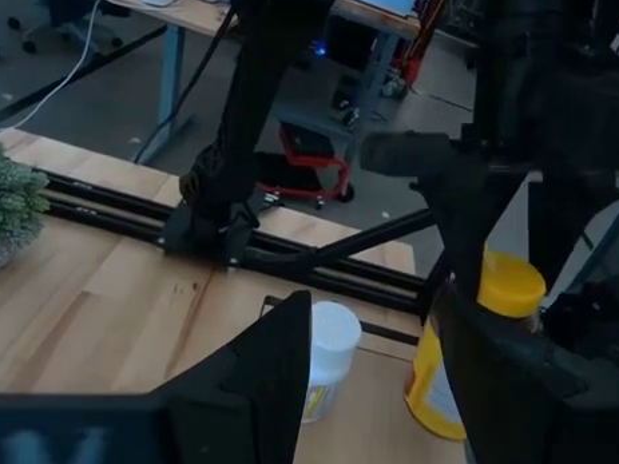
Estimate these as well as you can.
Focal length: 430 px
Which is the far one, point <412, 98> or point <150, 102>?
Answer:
Point <412, 98>.
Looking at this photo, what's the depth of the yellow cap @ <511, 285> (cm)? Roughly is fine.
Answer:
Approx. 25 centimeters.
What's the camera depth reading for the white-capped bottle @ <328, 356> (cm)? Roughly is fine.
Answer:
Approx. 29 centimeters.
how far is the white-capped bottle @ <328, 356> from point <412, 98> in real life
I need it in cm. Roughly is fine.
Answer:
Approx. 433 centimeters.
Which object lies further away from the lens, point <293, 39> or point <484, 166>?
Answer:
Point <293, 39>.
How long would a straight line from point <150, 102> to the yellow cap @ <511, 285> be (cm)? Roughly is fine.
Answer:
Approx. 300 centimeters.
